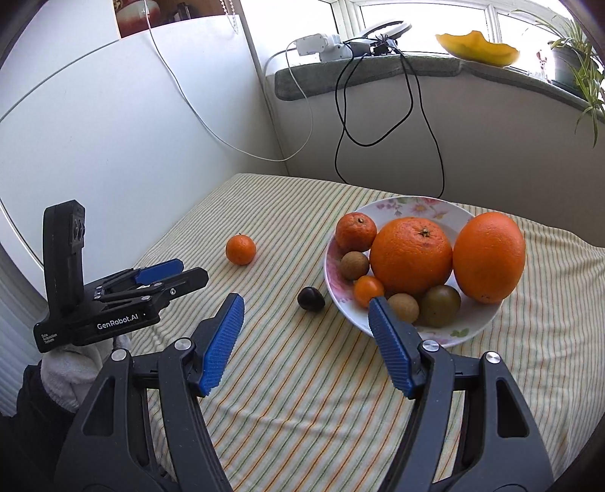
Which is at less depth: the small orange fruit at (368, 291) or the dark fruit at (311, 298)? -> The small orange fruit.
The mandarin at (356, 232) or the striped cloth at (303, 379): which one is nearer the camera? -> The striped cloth.
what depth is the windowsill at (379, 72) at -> 13.2 in.
